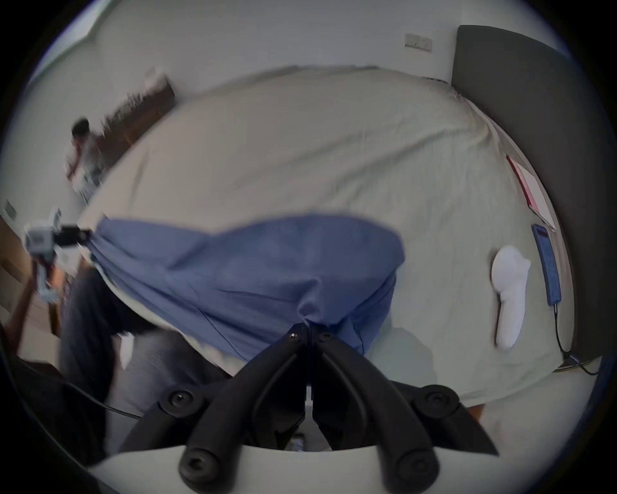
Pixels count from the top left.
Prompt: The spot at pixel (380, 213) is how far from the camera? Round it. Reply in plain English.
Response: Around 9 in.

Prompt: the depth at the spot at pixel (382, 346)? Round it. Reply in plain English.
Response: The camera is 6 in from the spot at pixel (382, 346).

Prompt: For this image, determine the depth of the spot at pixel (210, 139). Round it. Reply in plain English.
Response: Approximately 16 in.

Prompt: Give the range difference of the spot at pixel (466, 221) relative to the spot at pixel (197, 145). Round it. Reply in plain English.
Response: I'd say -8 in.

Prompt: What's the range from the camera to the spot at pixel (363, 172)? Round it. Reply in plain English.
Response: 10 in.

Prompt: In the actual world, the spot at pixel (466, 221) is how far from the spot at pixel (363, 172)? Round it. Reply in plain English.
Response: My estimate is 7 in.

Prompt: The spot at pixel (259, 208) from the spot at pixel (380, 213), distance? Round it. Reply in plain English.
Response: Just about 6 in.

